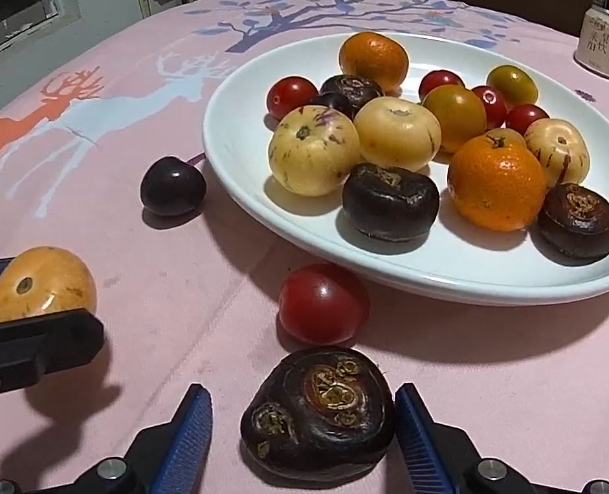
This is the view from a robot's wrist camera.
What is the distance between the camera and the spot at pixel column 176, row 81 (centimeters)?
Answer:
~32.0 centimetres
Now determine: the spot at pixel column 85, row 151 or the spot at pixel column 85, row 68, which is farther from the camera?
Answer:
the spot at pixel column 85, row 68
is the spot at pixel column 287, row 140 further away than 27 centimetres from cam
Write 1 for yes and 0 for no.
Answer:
0
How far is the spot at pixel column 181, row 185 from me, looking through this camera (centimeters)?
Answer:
~18.2 centimetres
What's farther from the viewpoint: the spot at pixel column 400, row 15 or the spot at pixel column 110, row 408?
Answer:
the spot at pixel column 400, row 15
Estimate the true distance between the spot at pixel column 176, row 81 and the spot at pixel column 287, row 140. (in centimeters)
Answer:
~21.4 centimetres
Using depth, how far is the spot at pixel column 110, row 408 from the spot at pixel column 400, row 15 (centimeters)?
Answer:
~55.0 centimetres
